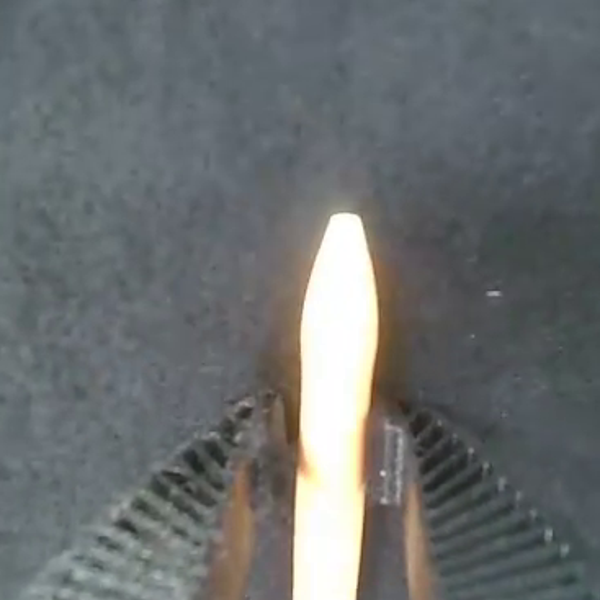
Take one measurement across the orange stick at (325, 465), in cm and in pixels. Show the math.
Physical size ≈ 1.1 cm
Edge pixels: (297, 465), (364, 467)
Size in the image = √((364 - 297)² + (467 - 465)²) = 67 px
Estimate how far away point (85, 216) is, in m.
0.105
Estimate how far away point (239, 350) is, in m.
0.114
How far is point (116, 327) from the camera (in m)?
0.113
